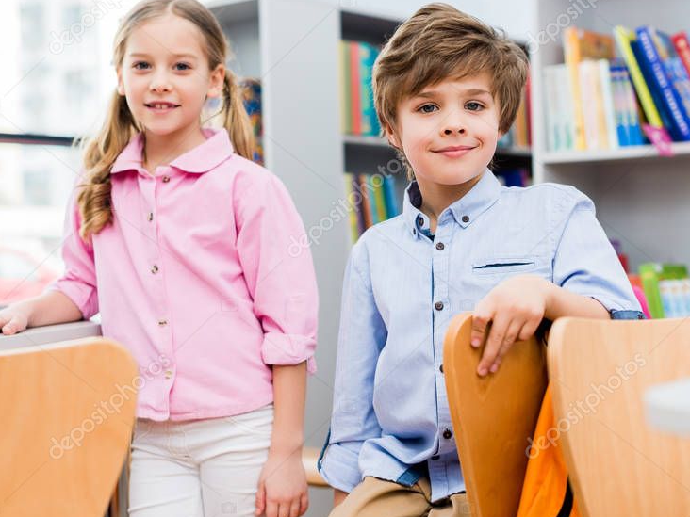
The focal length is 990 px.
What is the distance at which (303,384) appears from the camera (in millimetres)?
1556

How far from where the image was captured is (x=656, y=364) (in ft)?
3.54

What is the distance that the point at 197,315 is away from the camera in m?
1.54

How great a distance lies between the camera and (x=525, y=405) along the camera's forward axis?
3.62 feet

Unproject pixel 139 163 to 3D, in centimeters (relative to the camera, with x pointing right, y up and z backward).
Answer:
(-34, 16, -162)

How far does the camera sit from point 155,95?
1568 millimetres

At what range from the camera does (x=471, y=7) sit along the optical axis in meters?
3.80

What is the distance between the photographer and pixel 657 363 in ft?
3.54

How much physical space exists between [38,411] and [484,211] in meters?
0.73

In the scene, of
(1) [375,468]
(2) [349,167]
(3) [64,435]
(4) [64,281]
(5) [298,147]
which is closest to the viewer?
(3) [64,435]

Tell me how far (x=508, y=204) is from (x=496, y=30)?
0.28m

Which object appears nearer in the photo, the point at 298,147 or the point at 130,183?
the point at 130,183

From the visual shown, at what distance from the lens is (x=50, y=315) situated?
5.16 ft

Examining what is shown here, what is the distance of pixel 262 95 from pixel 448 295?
1.40 m

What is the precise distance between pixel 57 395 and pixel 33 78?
2.25 m

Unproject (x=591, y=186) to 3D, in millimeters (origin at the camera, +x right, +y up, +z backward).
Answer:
(711, 207, -2894)

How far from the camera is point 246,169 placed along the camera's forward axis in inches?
62.8

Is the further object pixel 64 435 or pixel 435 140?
pixel 435 140

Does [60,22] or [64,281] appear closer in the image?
[64,281]

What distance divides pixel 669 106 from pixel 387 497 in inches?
61.1

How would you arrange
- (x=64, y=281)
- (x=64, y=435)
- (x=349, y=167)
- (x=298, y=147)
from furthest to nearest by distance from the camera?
(x=349, y=167) → (x=298, y=147) → (x=64, y=281) → (x=64, y=435)

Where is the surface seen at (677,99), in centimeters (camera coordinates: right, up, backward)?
(83, 40, -252)

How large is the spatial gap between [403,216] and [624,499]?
0.62 m
